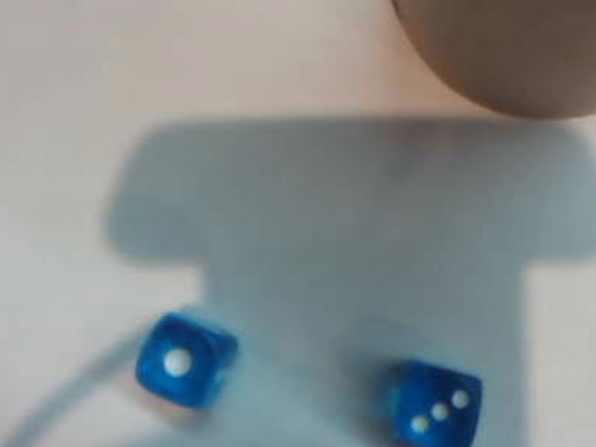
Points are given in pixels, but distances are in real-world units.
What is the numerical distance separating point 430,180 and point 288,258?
2.8cm

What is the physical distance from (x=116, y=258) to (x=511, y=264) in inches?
2.62

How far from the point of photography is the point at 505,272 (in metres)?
0.118

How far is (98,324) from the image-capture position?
125 millimetres

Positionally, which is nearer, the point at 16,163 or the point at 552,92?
the point at 552,92

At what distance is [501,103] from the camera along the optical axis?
0.374 feet

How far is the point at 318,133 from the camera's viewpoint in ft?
0.408

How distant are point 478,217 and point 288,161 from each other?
0.111 ft

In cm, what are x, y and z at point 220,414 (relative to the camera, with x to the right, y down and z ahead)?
(-1.2, 3.1, 12.0)

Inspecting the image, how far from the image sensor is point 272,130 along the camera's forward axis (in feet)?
0.411

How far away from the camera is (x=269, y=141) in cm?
12.5

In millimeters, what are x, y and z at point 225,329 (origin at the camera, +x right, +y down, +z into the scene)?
(-12, 17, 122)

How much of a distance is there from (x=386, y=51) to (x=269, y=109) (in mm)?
23

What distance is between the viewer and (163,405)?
0.400 feet

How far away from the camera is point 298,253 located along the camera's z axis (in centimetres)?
12.2

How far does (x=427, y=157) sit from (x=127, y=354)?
0.060m

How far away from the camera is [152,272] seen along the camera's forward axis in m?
0.125

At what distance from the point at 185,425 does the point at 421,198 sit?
54 mm

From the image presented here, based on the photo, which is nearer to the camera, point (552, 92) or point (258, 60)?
point (552, 92)

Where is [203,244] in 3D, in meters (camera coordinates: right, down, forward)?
(-0.016, 0.003, 0.124)
